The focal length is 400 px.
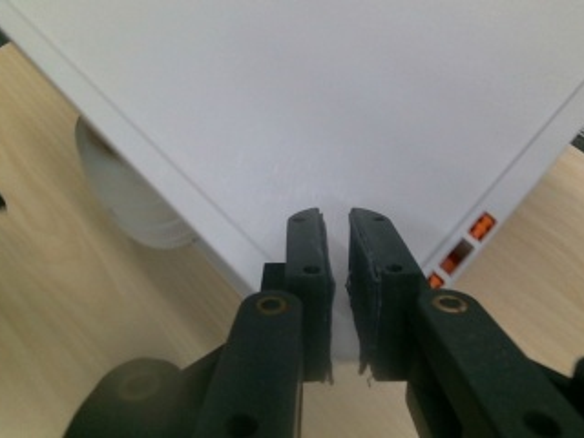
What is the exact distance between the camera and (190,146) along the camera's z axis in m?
0.139

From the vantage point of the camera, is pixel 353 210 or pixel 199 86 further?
pixel 199 86

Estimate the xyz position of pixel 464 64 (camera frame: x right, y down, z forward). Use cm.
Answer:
(6.5, -5.8, 14.7)

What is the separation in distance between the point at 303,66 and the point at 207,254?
18.6cm

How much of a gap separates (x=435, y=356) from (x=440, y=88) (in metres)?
0.111

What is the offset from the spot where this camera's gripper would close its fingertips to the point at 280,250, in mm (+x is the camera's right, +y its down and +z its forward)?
(-15, 3, 0)

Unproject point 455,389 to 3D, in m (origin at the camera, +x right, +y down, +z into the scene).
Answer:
(0.023, 0.024, 0.055)

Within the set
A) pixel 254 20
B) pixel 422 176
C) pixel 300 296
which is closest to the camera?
pixel 300 296

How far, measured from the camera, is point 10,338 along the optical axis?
28.4 centimetres

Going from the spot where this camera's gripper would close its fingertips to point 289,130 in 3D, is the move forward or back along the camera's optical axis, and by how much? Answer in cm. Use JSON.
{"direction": "forward", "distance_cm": 2.8}

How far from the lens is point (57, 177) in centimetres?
33.3

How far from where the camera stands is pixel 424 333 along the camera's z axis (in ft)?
0.221

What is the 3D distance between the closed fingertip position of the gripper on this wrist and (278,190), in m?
0.029

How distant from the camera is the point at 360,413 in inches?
10.05

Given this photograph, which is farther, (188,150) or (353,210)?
(188,150)

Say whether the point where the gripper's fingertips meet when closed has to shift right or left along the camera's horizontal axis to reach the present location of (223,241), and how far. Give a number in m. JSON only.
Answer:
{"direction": "left", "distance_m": 0.032}

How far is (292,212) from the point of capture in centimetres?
12.4

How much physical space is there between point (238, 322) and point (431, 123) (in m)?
0.105

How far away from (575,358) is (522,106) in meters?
0.216

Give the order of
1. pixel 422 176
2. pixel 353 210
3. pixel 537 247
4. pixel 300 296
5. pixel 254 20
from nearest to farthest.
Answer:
1. pixel 300 296
2. pixel 353 210
3. pixel 422 176
4. pixel 254 20
5. pixel 537 247

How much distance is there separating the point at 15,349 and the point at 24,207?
0.112m

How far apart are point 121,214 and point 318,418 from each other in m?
0.183

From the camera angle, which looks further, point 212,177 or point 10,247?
point 10,247

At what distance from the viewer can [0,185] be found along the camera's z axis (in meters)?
0.333

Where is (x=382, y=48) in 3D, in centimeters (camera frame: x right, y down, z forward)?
(3.5, -6.6, 15.2)

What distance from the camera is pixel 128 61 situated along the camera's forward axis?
0.154 metres

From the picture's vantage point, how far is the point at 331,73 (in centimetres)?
14.9
